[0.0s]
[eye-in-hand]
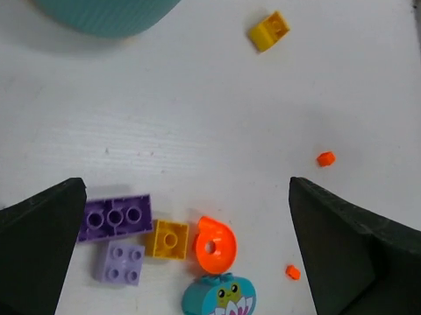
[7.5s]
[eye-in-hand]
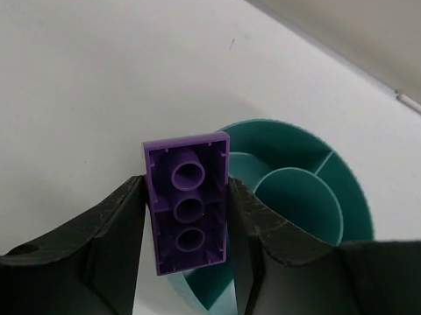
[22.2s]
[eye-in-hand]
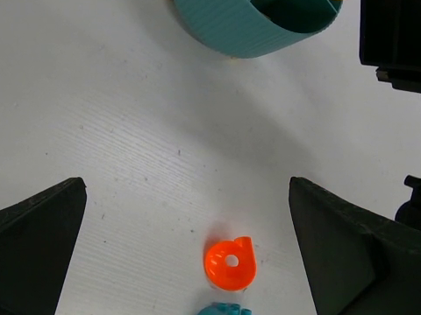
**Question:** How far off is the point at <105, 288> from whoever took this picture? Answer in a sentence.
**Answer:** The camera is 27.1 cm from the point at <105, 288>.

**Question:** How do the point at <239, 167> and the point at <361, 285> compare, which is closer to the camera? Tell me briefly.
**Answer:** Looks like the point at <361, 285>.

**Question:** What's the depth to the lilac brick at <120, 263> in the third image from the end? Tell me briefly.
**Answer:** Roughly 26.9 cm from the viewpoint.

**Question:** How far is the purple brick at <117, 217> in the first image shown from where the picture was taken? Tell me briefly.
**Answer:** Depth: 27.6 cm.

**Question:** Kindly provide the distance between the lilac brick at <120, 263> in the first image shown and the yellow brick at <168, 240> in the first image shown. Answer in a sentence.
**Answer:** They're about 4.9 cm apart.

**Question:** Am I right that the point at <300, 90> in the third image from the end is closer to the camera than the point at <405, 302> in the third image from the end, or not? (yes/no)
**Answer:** no

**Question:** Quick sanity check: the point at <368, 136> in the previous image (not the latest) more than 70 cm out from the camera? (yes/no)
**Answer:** no

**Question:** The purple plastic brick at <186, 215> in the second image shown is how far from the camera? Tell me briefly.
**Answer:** 14.4 cm.

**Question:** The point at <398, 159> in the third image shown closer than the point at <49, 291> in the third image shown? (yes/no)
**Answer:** no

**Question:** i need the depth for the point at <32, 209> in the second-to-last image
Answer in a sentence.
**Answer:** It's about 27.5 cm away.

